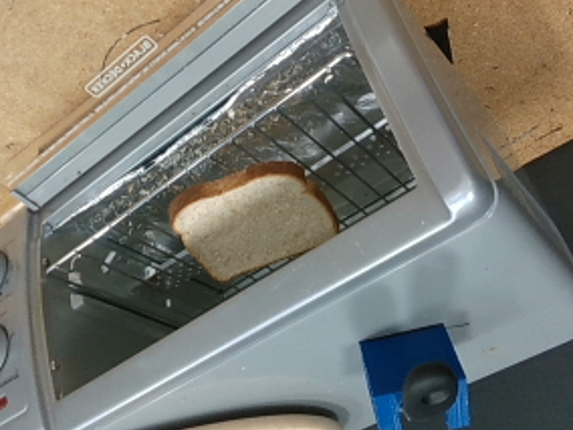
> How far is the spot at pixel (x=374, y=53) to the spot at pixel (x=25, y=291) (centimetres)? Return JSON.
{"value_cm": 29.6}
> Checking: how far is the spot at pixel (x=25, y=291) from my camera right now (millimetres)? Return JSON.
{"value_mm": 444}
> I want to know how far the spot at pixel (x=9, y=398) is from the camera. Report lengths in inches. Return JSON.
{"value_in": 16.6}
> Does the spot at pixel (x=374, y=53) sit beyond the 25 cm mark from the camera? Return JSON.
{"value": true}
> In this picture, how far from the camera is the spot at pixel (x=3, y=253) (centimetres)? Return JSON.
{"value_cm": 47.6}
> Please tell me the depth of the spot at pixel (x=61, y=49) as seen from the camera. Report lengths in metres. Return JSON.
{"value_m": 0.458}
